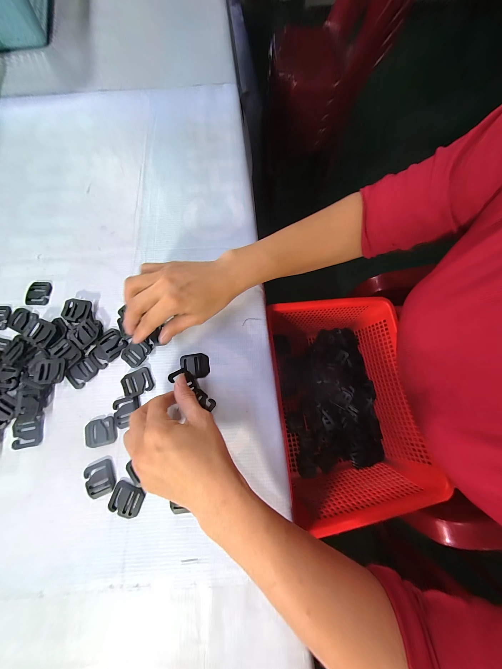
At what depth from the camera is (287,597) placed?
0.155m

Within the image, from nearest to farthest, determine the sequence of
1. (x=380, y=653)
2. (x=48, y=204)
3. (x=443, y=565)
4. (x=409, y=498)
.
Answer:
(x=380, y=653)
(x=409, y=498)
(x=48, y=204)
(x=443, y=565)

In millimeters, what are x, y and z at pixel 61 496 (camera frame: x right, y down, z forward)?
(-218, 186, 248)

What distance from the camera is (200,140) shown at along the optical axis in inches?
14.68

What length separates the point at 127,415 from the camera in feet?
0.861

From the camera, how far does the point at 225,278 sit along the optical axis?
9.42 inches

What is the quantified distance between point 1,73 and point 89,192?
351 millimetres

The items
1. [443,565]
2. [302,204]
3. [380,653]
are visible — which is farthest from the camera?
[302,204]

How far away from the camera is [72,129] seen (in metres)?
0.375

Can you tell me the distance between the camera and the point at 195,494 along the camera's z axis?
17.2 cm

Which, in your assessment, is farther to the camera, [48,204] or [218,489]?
[48,204]

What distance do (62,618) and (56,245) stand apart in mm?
447

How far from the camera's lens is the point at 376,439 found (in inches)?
14.50

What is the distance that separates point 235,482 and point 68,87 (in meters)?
0.703

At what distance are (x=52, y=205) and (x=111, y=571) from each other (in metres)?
0.503

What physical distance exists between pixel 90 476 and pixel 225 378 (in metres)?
0.188

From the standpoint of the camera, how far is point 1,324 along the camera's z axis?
294 millimetres

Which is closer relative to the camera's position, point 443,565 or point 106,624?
point 106,624

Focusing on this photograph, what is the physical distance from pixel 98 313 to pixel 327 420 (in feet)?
1.303

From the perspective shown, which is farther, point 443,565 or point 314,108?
point 314,108

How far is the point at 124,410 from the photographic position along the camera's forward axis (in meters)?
0.264

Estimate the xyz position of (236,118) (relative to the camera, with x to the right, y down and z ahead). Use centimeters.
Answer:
(-2.6, -38.9, 38.9)

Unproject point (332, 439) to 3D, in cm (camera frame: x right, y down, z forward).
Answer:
(14.1, 18.3, 37.5)
